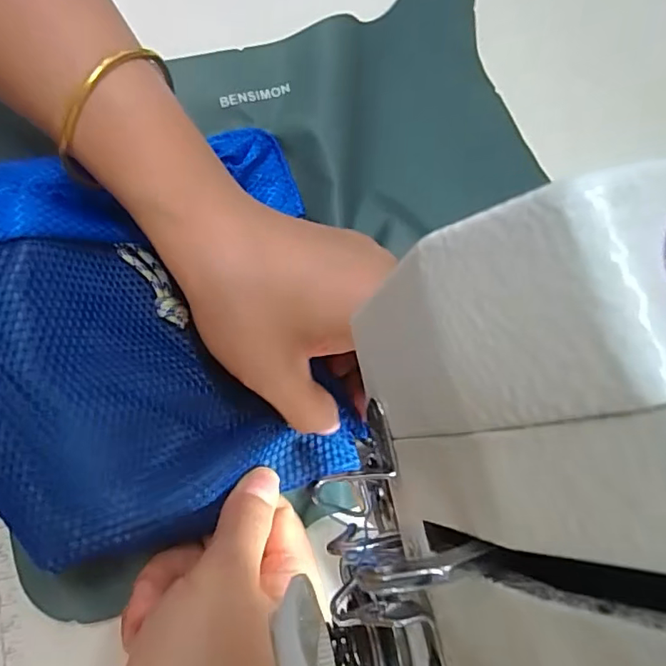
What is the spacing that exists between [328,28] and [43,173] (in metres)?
0.169

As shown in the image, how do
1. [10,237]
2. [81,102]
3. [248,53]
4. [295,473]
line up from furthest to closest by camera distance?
[248,53] → [295,473] → [10,237] → [81,102]

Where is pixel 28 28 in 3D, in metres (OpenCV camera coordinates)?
(-0.108, -0.108, 0.170)

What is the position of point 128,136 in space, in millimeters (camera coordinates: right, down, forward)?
(-74, -70, 178)

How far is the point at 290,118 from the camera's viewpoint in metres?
0.272

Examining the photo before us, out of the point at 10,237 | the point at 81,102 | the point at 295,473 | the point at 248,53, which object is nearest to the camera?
the point at 81,102

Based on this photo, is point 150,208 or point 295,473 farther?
point 295,473

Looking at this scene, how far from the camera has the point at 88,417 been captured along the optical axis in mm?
213

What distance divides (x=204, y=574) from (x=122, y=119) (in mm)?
161

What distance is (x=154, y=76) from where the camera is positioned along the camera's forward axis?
7.33 inches

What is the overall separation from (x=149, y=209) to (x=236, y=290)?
0.043 m

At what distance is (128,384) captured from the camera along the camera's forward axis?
0.226m

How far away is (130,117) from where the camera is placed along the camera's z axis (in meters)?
0.179

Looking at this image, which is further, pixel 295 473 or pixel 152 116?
pixel 295 473

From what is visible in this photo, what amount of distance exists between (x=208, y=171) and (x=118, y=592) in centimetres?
17.9

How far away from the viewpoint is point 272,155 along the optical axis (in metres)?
0.271

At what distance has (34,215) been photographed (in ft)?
0.666

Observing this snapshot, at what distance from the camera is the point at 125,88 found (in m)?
0.178

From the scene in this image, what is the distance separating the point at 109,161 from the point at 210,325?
69mm

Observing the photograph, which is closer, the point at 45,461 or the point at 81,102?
the point at 81,102

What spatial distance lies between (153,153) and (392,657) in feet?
0.559

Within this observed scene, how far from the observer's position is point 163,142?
0.186 metres

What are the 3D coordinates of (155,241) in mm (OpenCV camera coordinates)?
(-67, -35, 189)
